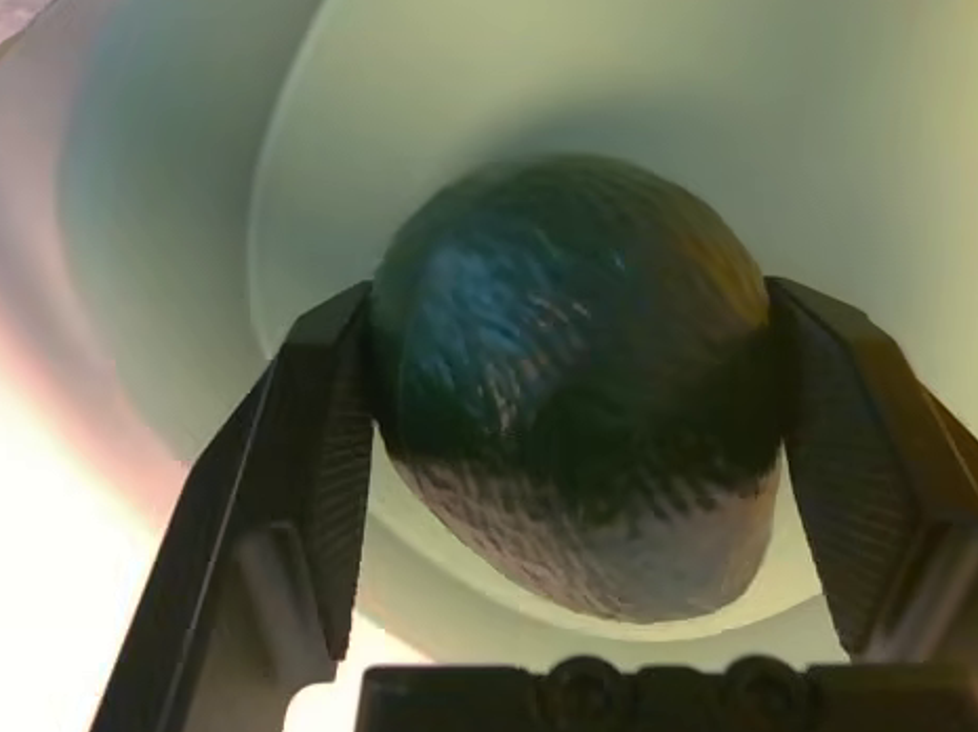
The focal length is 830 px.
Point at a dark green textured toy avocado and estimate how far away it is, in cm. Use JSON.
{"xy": [573, 343], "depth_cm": 9.7}
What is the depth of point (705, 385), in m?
0.101
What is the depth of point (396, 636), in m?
0.151
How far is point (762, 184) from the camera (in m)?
0.150
